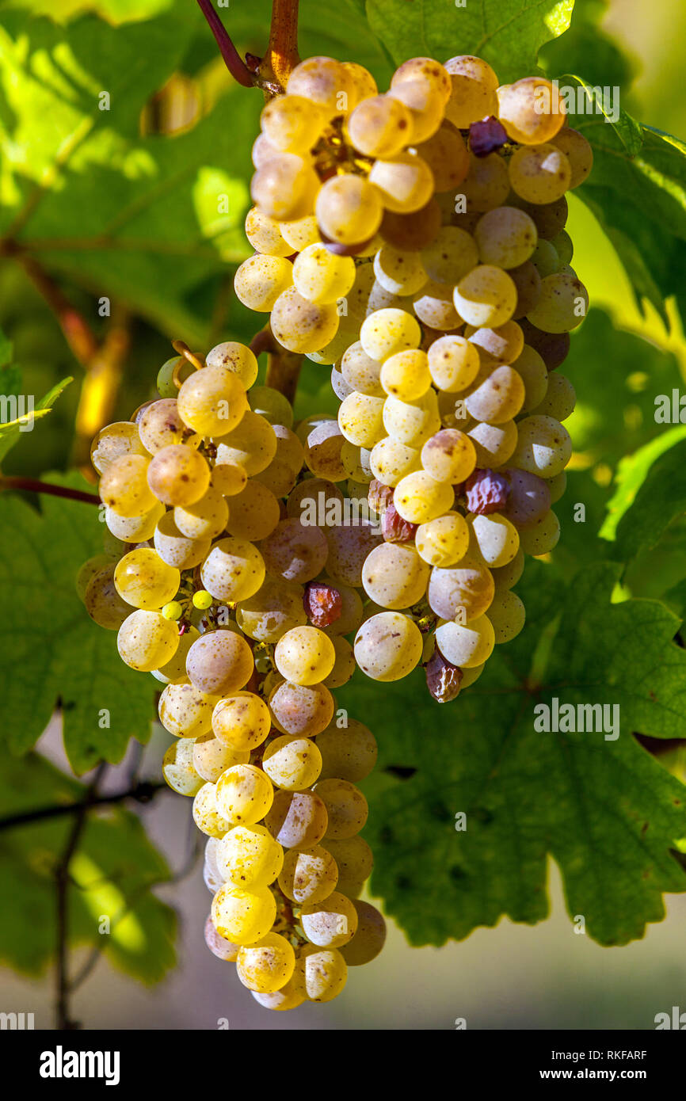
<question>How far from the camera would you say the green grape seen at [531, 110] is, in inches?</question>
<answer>Roughly 10.8in.</answer>
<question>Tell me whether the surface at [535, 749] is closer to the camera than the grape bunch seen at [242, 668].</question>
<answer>No.</answer>
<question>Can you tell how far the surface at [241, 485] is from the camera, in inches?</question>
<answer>I'd estimate 11.6in.</answer>
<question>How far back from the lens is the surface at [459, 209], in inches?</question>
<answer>11.1in from the camera.</answer>
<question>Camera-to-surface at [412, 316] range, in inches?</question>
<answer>Estimated at 11.3in.</answer>
